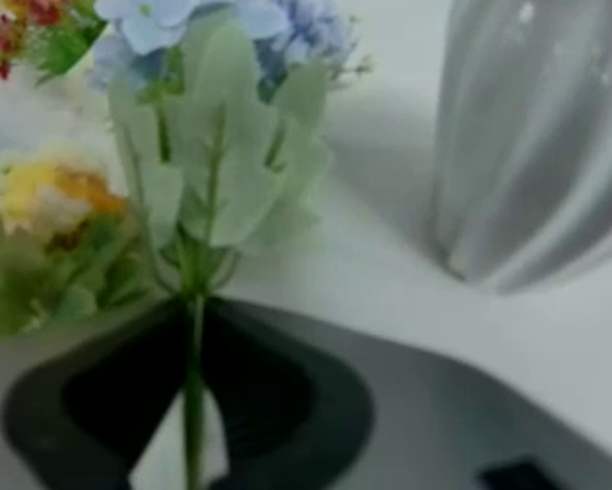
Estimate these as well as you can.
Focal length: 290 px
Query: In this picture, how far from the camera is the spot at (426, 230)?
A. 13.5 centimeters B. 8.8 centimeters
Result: A
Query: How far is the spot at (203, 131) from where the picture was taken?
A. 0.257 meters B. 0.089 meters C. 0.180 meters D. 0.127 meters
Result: B
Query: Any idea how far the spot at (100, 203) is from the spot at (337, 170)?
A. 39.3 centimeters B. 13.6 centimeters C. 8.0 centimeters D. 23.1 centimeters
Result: B
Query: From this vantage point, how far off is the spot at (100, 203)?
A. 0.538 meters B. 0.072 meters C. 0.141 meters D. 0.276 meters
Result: C
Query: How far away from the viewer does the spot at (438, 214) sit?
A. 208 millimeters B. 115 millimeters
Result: B
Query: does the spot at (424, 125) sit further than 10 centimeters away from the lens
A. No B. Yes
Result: B
